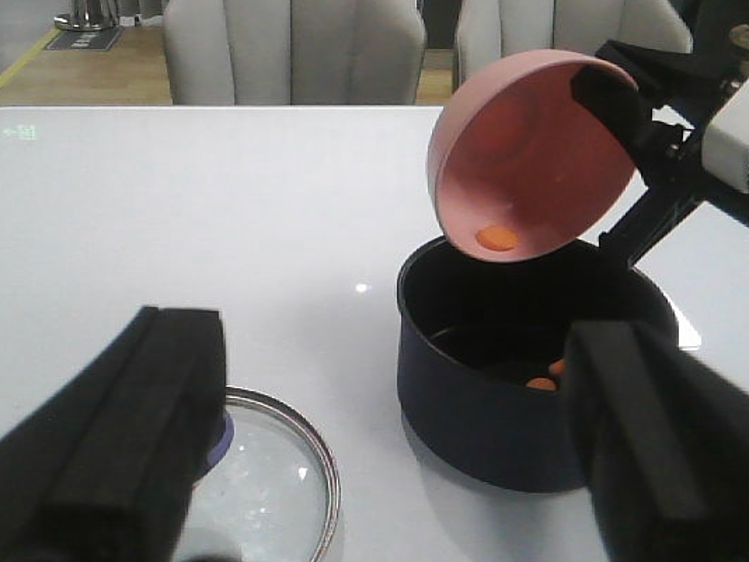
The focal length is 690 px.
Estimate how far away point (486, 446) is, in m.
0.39
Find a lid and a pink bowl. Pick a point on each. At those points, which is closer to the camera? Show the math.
Lid: at (264, 506), depth: about 38.5 cm
Pink bowl: at (523, 163), depth: about 43.2 cm
Comparison: 38.5 < 43.2
Closer to the camera: lid
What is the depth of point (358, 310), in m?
0.54
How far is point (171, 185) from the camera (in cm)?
70.4
